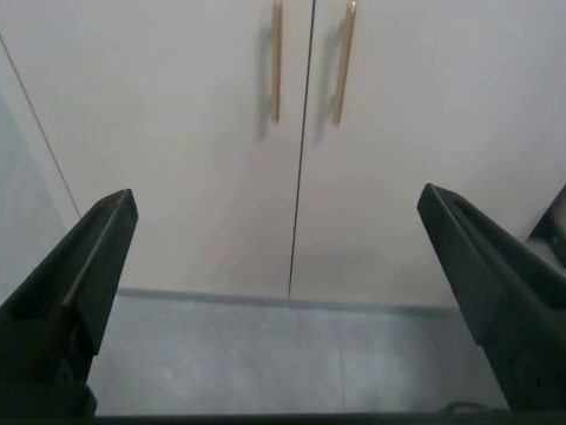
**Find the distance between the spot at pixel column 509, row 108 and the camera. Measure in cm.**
Estimated at 50.3 centimeters.

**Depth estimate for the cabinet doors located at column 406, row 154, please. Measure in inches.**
Somewhere near 21.9 inches.

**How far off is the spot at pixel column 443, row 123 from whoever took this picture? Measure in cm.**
52.2 centimeters or so.

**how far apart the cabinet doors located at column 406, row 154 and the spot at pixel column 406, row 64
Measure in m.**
0.132 meters

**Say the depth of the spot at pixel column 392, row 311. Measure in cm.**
Estimated at 91.3 centimeters.

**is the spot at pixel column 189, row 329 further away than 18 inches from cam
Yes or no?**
Yes

